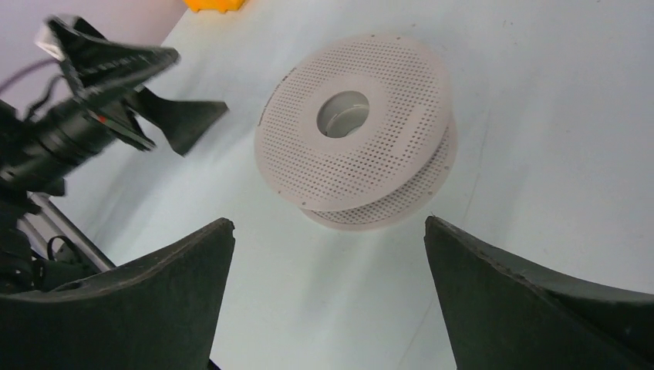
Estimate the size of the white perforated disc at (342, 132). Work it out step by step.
Real span ≈ 19.2 cm
Opposite edges: (274, 189), (435, 55)
Apparent span = sqrt((435 - 274)^2 + (189 - 55)^2) = 209 px
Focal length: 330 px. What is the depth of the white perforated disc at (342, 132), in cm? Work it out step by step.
Distance = focal length * real span / apparent span = 330 * 19.2 / 209 = 30.3 cm
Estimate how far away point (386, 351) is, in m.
0.28
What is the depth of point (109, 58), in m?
0.28
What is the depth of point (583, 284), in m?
0.08
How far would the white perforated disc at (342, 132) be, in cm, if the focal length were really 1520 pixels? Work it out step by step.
Distance = focal length * real span / apparent span = 1520 * 19.2 / 209 = 139.6 cm
